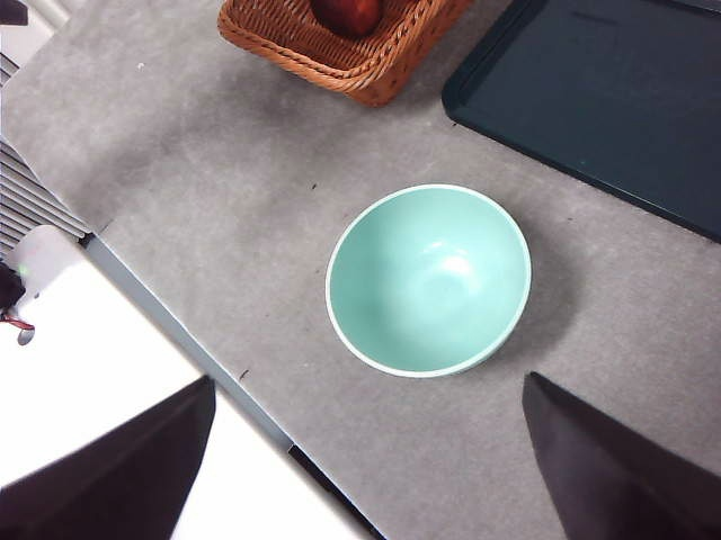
**Quick one: depth of the spot at <110, 120> in cm? Format: JSON**
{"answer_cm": 54.3}

**Quick one: depth of the spot at <69, 129> in cm? Format: JSON**
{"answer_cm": 56.2}

**Quick one: depth of the spot at <465, 407> in cm? Format: JSON**
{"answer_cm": 31.0}

**Quick one: depth of the spot at <576, 219> in cm? Format: JSON**
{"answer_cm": 33.4}

**Quick one: depth of the spot at <15, 359> in cm? Format: JSON**
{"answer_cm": 45.1}

**Quick one: depth of the spot at <436, 334> in cm? Format: JSON**
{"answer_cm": 32.5}

**distance from camera to the spot at <599, 35> in cm? Format: JSON**
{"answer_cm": 37.9}

**Estimate the true distance between the spot at <15, 359> and the spot at <599, 35>. Measure in cm. Format: JSON**
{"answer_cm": 55.2}

